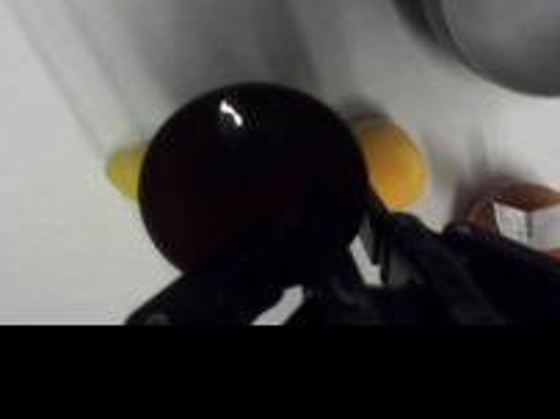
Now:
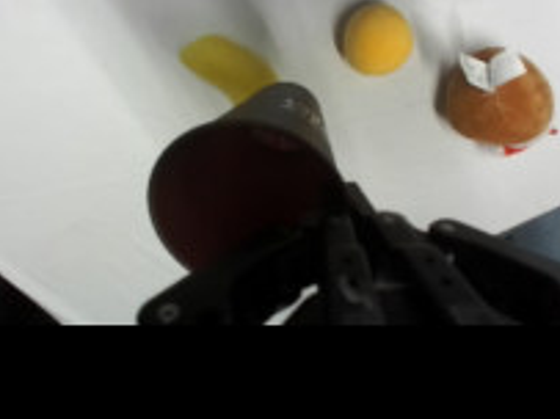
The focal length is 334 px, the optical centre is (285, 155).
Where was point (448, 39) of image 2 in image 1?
[467, 162]
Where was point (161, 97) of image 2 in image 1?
[81, 213]
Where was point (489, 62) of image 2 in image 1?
[531, 212]
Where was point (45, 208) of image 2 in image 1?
out of view
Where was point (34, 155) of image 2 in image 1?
out of view
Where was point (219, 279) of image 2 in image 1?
on the gripper
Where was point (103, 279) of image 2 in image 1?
out of view
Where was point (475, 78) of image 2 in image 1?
[513, 235]
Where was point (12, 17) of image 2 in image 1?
out of view
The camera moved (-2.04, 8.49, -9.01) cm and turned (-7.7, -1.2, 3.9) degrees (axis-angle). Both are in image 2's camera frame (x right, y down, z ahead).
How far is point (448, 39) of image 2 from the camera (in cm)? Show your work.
Match in image 1: (467, 162)
Lens distortion: small
Corrected for the turn = (467, 162) rotated by (7.7, 1.2, -3.9) degrees = (476, 104)
Parallax in y = 104 - 39 = 65 px
Pixels from centre = 104 - 155 = -51 px
Depth = (focal length * move down - pixels from centre * move ahead) / parallax = (334 * 8.49 - (-51) * (-9.01)) / 65 = (2835.66 - 459.51) / 65 = 2376.15 / 65 = 36.6 cm
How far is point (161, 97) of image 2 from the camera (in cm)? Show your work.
Match in image 1: (81, 213)
Lens distortion: small
Corrected for the turn = (81, 213) rotated by (7.7, 1.2, -3.9) degrees = (97, 180)
Parallax in y = 180 - 97 = 83 px
Pixels from centre = 180 - 155 = 25 px
Depth = (focal length * move down - pixels from centre * move ahead) / parallax = (334 * 8.49 - 25 * (-9.01)) / 83 = (2835.66 - (-225.25)) / 83 = 3060.91 / 83 = 36.9 cm
